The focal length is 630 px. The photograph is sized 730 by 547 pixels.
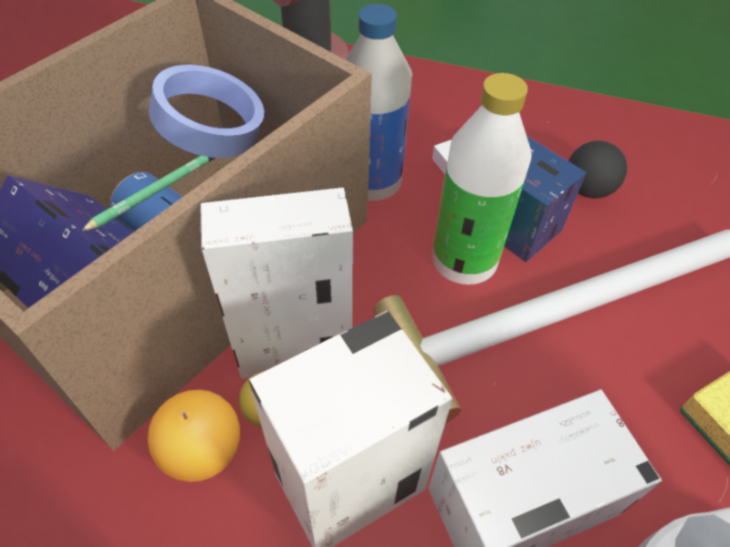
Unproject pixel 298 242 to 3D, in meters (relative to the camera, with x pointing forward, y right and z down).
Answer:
(0.386, -0.040, -0.019)

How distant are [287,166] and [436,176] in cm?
23.8

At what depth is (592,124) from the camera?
0.70 metres

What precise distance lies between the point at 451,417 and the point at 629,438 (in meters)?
0.13

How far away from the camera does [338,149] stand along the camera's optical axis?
497mm

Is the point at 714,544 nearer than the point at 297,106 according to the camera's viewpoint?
Yes

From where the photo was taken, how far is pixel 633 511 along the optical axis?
45.5 cm

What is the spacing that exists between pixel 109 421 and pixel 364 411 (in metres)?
0.22

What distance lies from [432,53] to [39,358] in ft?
5.33

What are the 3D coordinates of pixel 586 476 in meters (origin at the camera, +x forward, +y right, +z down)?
(0.393, 0.138, 0.127)

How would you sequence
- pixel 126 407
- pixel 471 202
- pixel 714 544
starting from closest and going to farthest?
pixel 714 544 < pixel 126 407 < pixel 471 202

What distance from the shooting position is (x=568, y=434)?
410mm

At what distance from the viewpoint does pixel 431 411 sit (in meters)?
0.33

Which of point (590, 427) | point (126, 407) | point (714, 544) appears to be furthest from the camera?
point (126, 407)

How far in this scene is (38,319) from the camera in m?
0.34

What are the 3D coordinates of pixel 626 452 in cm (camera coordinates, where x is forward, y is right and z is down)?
(40.3, 16.7, 11.5)

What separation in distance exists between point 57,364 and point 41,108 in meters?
0.23

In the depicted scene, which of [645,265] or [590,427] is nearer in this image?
[590,427]

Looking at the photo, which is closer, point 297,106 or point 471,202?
point 471,202

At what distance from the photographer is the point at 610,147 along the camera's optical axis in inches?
23.66

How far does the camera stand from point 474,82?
0.75 m

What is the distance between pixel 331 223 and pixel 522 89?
0.17m

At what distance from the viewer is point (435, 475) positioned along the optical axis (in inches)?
16.92
